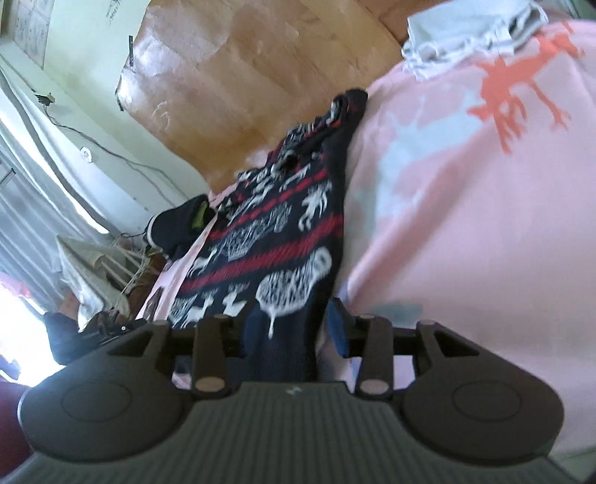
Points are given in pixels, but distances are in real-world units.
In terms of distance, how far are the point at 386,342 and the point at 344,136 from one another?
29.9 centimetres

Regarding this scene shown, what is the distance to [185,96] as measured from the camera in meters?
0.665

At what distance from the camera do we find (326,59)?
18.21 inches

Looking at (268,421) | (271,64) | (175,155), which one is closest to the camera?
(268,421)

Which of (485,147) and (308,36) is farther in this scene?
(308,36)

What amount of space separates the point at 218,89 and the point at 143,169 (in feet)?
1.637

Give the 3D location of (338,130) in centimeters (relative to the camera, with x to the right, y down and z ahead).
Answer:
(4.9, -15.8, 33.0)

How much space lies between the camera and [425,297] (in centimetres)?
14.0

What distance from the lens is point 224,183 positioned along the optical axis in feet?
2.980

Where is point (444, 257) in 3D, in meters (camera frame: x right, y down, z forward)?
(0.082, 0.002, 0.144)

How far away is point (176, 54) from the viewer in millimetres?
555

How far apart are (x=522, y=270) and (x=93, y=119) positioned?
4.074 ft

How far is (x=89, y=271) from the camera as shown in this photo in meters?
0.770

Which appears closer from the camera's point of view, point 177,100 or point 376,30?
point 376,30

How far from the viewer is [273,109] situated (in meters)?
0.615

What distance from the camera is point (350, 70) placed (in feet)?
1.515

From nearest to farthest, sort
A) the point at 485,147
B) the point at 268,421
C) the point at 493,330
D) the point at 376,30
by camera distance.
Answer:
the point at 268,421 < the point at 493,330 < the point at 485,147 < the point at 376,30

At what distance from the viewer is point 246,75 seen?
1.838 feet

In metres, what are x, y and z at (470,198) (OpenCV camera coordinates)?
(0.107, -0.035, 0.150)

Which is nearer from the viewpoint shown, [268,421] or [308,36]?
[268,421]

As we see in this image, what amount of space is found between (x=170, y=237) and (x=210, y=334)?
693 millimetres

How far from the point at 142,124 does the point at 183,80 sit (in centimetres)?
25.6

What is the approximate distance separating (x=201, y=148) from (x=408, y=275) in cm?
84.0
